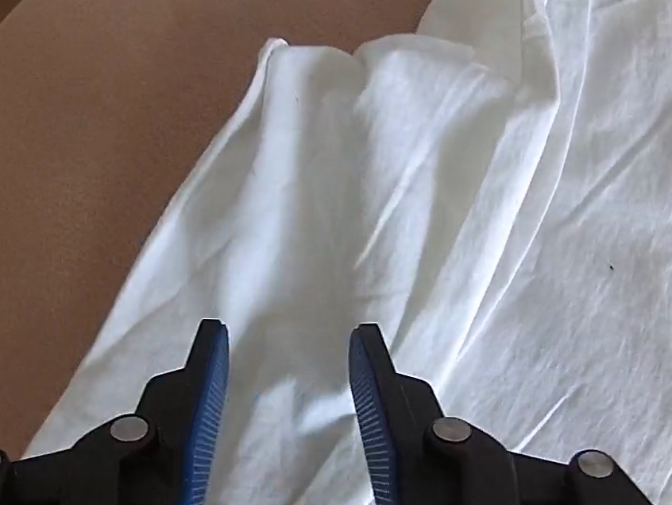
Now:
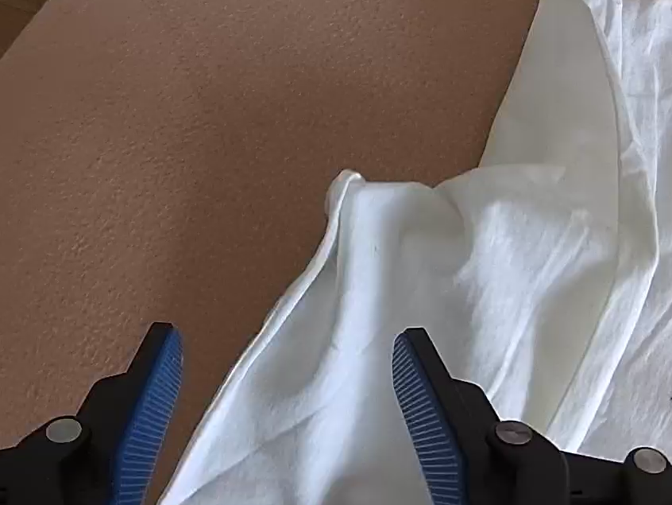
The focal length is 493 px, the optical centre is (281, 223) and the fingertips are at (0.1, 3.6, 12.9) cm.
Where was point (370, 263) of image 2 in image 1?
[290, 109]
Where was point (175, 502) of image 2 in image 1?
[112, 337]
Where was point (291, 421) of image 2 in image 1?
[215, 245]
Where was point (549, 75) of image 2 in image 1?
out of view
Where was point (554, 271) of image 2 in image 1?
[451, 107]
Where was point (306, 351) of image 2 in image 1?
[231, 181]
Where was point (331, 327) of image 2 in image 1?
[252, 157]
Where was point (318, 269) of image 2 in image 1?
[245, 116]
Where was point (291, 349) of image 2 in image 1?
[220, 184]
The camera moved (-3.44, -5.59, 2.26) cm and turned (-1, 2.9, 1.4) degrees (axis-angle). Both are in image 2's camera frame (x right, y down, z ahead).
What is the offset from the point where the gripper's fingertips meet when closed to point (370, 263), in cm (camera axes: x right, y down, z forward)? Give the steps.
In image 1: (290, 109)
Lens distortion: small
With the camera's turn undone = (290, 109) rotated by (1, -2.9, -1.4) degrees = (262, 100)
Parallax in y = 100 - 263 = -163 px
Pixels from centre = 100 - 223 = -123 px
Depth = (focal length * move down - pixels from centre * move ahead) / parallax = (493 * (-5.59) - (-123) * 2.26) / (-163) = (-2755.87 - (-277.98)) / (-163) = -2477.89 / (-163) = 15.2 cm
Right of the camera = (x - centre x) * depth / focal length = (370 - 281) * 15.2 / 493 = 2.7 cm
Down from the camera = (y - centre y) * depth / focal length = (263 - 223) * 15.2 / 493 = 1.2 cm
Offset = (right, down, depth) - fingertips = (2.7, 1.2, 15.2) - (0.1, 3.6, 12.9) = (2.6, -2.4, 2.3) cm
Would the fingertips close on that exact spot? no
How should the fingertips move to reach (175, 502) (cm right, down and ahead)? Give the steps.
In image 1: (112, 337)
Lens distortion: too large to triangulate
Estimated depth ~ 15.1 cm
Right of the camera ~ -3.7 cm
Down from the camera ~ 9.8 cm
Offset = (right, down, depth) - fingertips = (-3.7, 9.8, 15.1) - (0.1, 3.6, 12.9) = (-3.8, 6.2, 2.2) cm
Would the fingertips close on that exact spot? no
